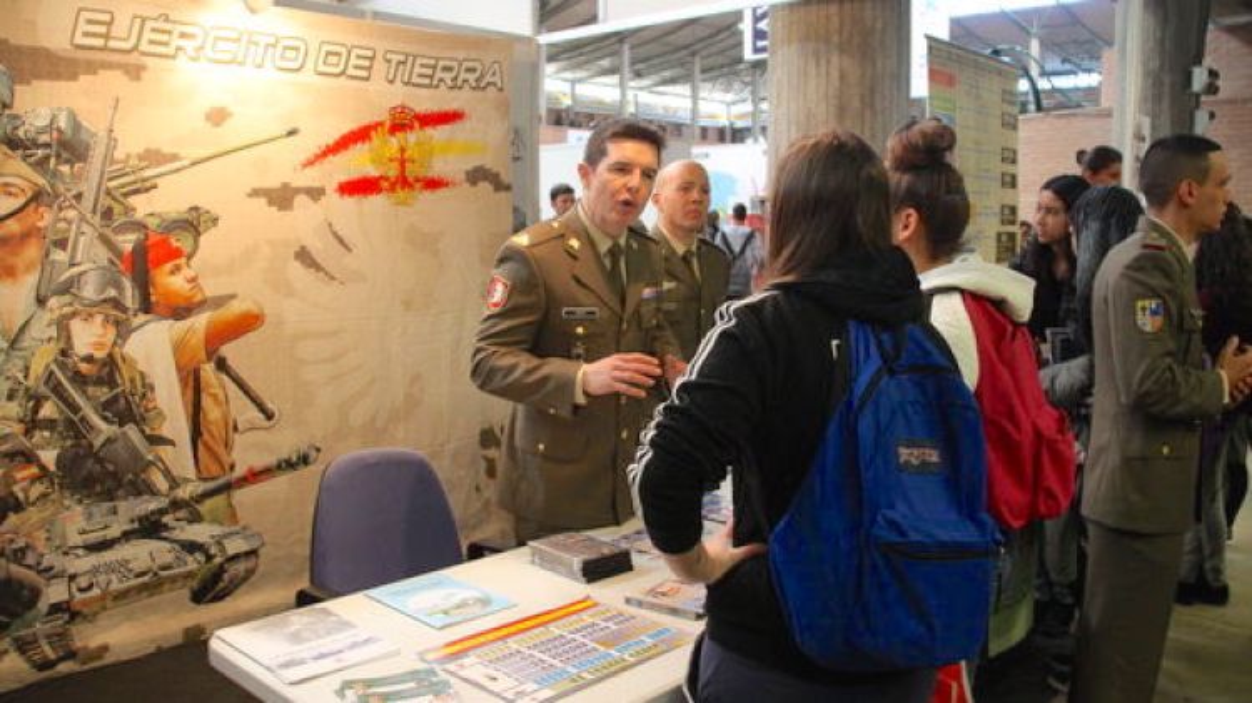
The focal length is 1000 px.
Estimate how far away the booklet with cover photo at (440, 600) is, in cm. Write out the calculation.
Endpoints: (366, 592), (513, 603)
True span: about 27.9 cm
Span in pixels = sqrt((513 - 366)^2 + (603 - 592)^2) = 147 px
Depth = focal length * true span / span in pixels = 1000 * 27.9 / 147 = 189.8 cm
